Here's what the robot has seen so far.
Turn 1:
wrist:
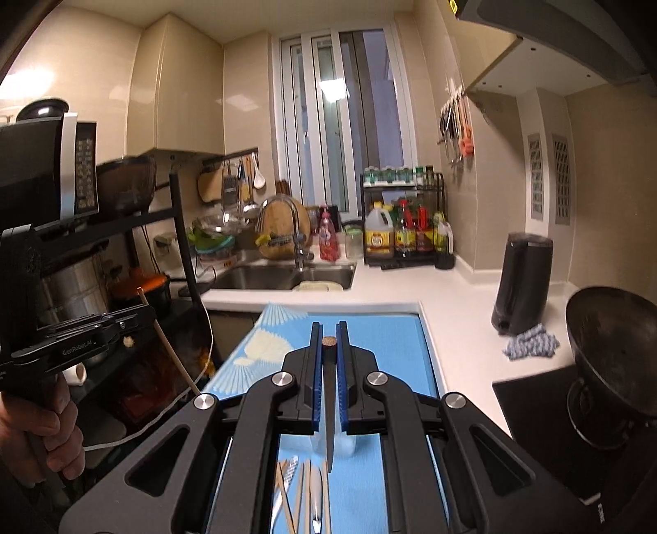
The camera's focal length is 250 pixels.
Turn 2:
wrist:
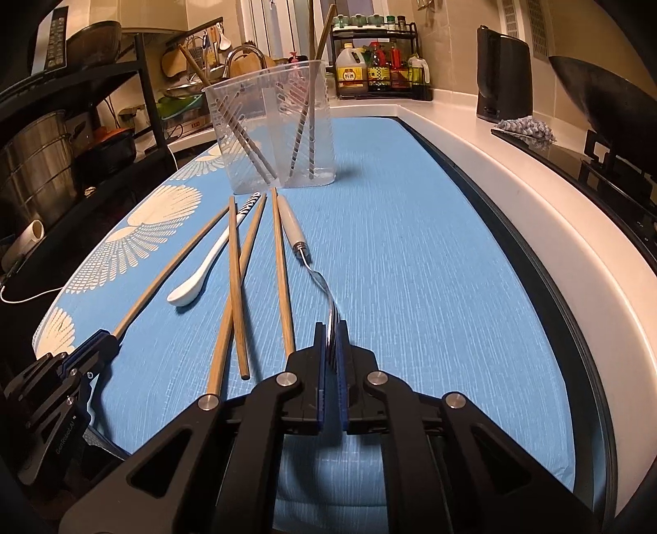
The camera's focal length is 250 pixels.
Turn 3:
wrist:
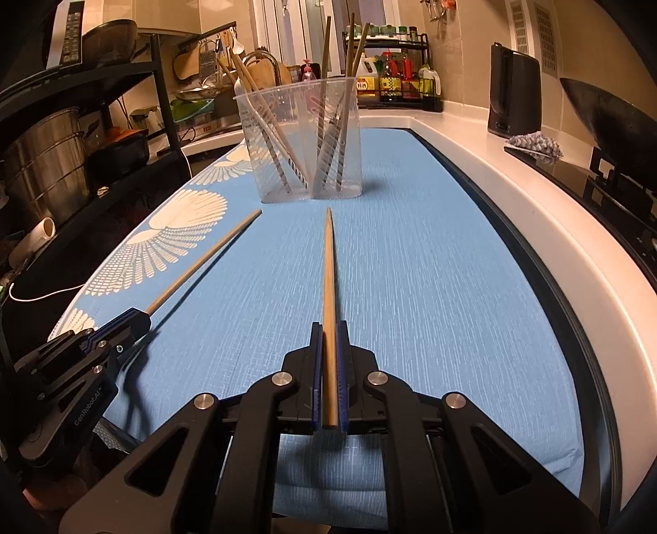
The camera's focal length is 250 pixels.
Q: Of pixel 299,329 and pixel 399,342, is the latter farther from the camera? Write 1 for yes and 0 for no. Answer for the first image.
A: 0
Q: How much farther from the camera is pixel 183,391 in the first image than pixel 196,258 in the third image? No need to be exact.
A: 22 inches
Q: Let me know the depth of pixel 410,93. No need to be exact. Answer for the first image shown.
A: approximately 41 inches
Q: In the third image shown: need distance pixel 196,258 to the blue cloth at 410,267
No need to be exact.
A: approximately 8 inches
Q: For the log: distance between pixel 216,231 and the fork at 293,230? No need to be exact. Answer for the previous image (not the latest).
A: approximately 4 inches
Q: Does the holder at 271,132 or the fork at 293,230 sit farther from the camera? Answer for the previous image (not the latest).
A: the holder
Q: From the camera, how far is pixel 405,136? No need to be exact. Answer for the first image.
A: approximately 47 inches
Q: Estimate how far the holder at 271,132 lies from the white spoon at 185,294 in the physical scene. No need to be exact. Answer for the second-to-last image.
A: approximately 8 inches
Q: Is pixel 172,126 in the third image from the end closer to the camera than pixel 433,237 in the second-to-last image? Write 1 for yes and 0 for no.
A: 0
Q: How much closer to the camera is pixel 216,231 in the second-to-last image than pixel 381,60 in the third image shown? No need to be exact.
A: 24 inches
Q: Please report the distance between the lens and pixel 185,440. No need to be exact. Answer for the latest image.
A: approximately 2 inches
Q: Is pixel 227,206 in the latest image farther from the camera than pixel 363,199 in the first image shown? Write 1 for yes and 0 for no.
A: 0
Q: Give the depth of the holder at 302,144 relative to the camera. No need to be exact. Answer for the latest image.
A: approximately 11 inches
